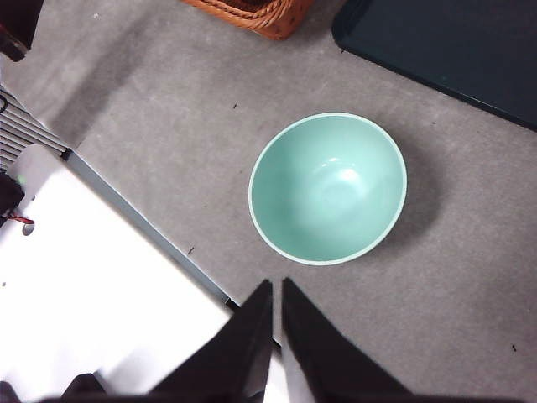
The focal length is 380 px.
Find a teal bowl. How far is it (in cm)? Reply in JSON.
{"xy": [327, 189], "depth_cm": 33.6}
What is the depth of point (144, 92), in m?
0.452
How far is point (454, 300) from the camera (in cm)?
27.8
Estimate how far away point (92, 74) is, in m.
0.495
